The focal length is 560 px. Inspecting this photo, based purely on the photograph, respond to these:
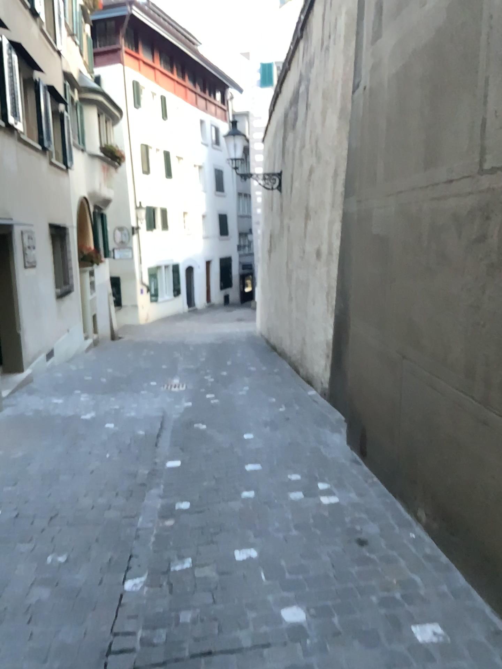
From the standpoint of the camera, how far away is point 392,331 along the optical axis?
3.30m

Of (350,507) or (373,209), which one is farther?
(373,209)

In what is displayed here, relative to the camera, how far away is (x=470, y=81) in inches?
88.7

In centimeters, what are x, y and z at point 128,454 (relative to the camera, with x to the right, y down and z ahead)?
(-93, 98, 432)

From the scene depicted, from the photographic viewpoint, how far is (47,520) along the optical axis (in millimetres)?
3127

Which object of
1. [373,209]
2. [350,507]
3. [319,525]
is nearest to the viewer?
[319,525]

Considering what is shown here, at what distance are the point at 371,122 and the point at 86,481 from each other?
3010 mm

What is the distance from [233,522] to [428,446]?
112 cm

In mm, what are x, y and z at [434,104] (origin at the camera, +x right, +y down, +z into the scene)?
(865, -1047, 2643)

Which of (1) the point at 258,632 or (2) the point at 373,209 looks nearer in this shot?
(1) the point at 258,632

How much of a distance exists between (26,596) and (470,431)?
6.49 ft

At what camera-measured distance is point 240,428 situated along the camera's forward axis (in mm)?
4859

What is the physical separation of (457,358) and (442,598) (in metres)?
0.97

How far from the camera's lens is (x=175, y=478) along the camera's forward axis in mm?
3797

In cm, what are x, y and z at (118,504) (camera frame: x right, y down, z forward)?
(-79, 106, 336)

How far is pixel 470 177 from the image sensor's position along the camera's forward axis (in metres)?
2.27

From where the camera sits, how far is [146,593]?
2385mm

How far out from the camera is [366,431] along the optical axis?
3912 millimetres

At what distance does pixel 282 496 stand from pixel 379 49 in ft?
9.30

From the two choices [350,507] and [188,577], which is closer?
[188,577]

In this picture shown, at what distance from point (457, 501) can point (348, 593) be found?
62cm

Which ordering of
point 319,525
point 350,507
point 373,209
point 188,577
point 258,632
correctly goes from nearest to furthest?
point 258,632, point 188,577, point 319,525, point 350,507, point 373,209

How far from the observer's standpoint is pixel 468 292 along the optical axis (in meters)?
2.32
